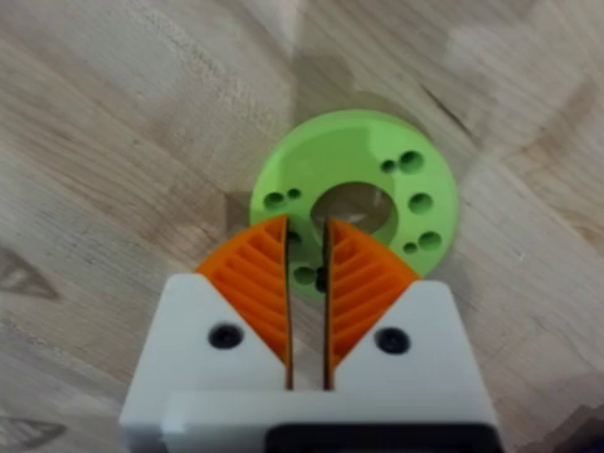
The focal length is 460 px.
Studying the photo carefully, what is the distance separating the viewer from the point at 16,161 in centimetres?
20.2

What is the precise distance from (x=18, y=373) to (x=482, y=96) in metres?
0.280

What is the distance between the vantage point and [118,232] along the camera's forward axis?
219 mm

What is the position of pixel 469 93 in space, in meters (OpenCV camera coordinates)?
(0.070, -0.055, 0.191)

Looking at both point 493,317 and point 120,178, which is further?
point 493,317

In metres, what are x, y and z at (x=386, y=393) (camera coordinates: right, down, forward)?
(0.020, 0.040, 0.111)

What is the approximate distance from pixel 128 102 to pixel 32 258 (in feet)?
0.316

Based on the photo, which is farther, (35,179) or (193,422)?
(35,179)

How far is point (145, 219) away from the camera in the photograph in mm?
215

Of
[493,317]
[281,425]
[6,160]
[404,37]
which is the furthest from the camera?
[493,317]

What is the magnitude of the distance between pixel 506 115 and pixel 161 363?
0.545 feet

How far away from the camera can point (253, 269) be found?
167 millimetres

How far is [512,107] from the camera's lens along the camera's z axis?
0.635 feet

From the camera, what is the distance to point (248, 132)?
0.648ft

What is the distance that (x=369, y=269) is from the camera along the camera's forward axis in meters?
0.166

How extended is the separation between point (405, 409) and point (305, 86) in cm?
13.2

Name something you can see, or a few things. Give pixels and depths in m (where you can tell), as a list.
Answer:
- dish [398,159]: 0.184 m
- tiny dark screw [321,278]

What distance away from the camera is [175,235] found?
0.220 metres
